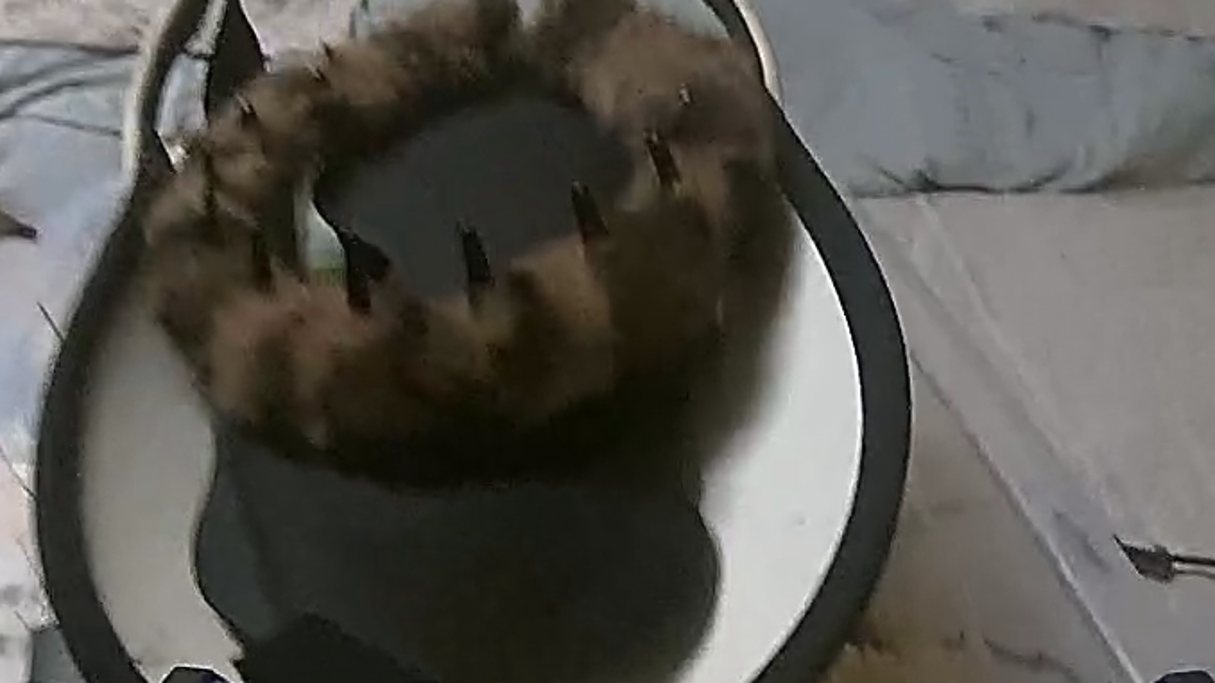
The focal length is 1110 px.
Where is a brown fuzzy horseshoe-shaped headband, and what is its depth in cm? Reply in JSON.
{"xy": [352, 364], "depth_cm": 17.7}
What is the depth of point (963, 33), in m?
0.738
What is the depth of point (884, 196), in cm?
70.1
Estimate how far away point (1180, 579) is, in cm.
44.9
